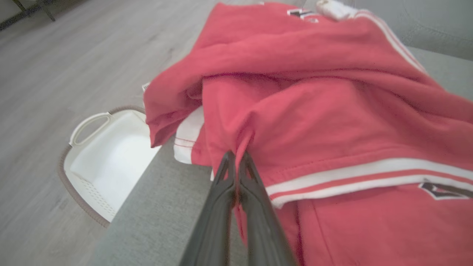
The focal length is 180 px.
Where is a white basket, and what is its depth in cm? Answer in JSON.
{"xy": [107, 154], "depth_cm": 48.7}
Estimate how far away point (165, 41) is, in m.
0.91
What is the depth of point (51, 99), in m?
0.75
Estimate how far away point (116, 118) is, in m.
0.51
